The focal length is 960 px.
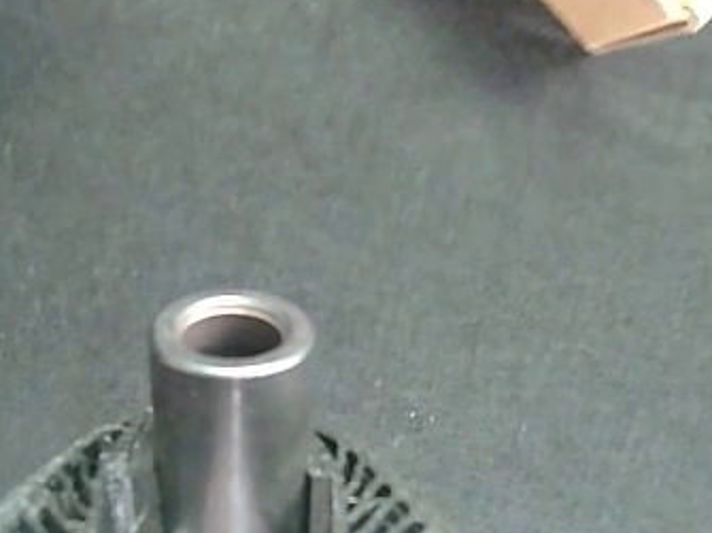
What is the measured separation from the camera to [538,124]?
0.262m

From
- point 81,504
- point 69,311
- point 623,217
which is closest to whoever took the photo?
point 81,504

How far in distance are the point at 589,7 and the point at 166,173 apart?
0.111 metres

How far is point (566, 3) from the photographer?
0.252 metres

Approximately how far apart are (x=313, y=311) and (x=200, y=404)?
0.134 metres

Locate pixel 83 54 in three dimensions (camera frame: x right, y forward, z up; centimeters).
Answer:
(-6.4, 22.2, 5.0)

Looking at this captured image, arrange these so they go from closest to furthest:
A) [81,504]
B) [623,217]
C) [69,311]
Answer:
[81,504] → [69,311] → [623,217]

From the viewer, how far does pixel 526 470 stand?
0.865ft

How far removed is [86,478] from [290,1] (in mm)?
157

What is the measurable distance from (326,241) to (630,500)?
0.372 ft

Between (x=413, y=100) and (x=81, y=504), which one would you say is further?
(x=413, y=100)

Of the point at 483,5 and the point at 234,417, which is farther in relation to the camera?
the point at 483,5

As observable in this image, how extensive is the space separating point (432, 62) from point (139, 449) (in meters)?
0.159

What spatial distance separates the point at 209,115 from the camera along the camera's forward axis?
0.763ft

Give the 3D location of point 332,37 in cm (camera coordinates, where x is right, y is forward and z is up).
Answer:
(-0.6, 24.3, 5.7)

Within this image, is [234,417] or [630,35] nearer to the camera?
[234,417]

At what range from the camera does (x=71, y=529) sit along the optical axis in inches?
4.02

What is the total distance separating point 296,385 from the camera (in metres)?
0.112

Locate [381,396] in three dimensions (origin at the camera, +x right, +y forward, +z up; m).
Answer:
(0.007, 0.249, -0.033)

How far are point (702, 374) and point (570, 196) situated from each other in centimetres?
6.4

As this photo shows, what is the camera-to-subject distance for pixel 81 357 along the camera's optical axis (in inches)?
8.79

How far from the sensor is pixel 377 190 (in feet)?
0.812

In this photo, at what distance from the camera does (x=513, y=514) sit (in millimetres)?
263
